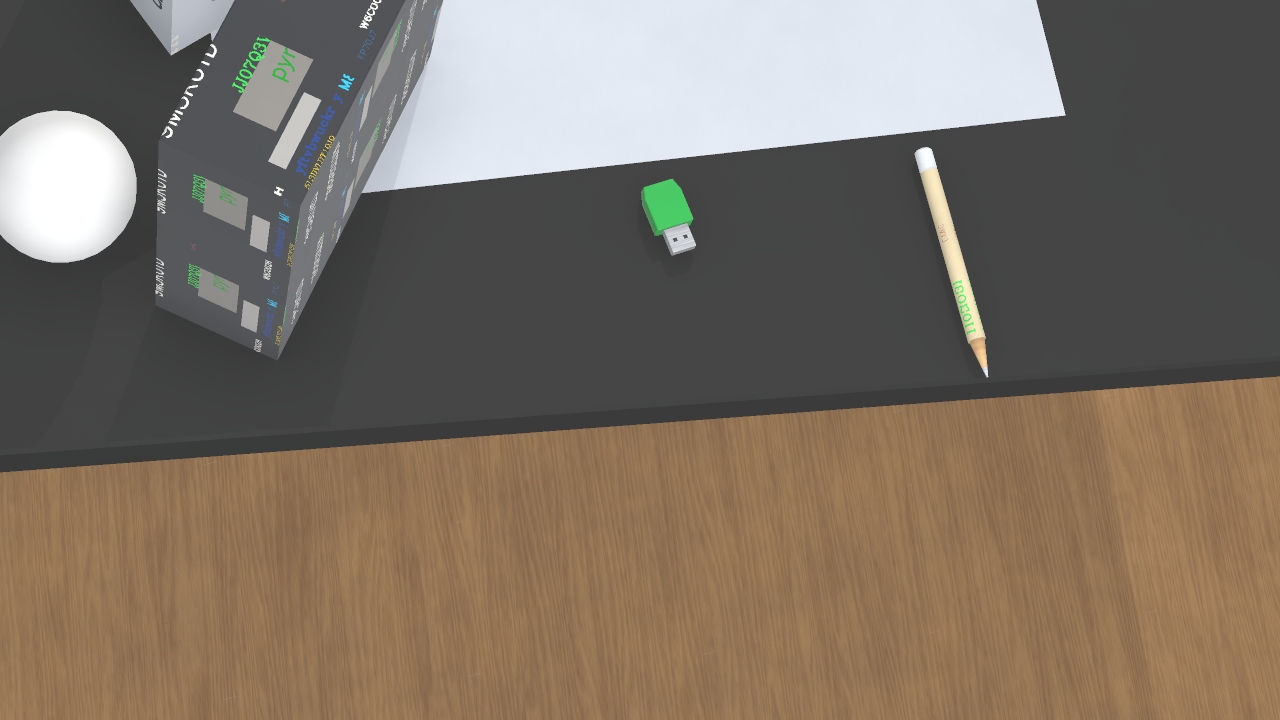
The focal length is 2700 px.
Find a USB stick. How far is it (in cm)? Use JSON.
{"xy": [669, 215], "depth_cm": 126.1}
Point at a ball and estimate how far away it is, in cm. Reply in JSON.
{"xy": [63, 186], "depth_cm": 115.5}
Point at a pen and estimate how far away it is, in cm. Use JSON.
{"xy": [952, 254], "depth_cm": 128.0}
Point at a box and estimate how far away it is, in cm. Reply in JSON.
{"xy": [278, 155], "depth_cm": 104.5}
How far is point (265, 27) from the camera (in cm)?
106.2
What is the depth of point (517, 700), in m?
2.007
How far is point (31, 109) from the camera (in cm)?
123.2
